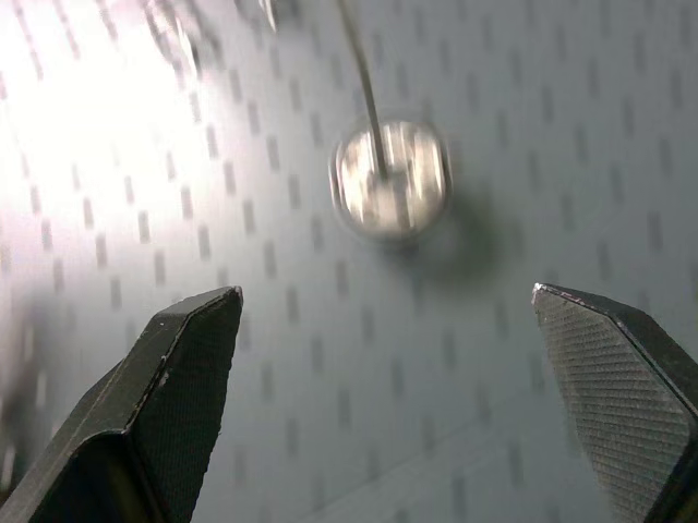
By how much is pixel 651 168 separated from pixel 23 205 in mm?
329

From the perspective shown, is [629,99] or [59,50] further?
[59,50]

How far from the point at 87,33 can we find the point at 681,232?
0.35m

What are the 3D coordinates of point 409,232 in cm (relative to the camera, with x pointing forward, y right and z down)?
(18.0, 2.8, -1.2)

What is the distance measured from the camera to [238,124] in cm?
23.6

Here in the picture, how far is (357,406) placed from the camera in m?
0.18

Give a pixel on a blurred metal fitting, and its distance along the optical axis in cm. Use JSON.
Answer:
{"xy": [389, 180], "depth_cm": 18.7}

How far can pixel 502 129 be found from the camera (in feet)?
0.68

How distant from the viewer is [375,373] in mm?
186

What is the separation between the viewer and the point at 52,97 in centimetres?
26.6

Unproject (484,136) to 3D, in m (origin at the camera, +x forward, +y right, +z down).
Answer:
(0.209, 0.070, -0.061)

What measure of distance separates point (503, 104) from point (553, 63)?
3.4 centimetres

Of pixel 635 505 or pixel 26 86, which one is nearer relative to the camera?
pixel 635 505

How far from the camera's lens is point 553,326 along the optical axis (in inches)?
3.78

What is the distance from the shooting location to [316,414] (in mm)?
185

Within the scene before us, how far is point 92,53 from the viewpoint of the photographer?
0.27 meters

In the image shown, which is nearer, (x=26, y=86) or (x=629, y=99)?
(x=629, y=99)

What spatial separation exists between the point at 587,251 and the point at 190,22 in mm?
257
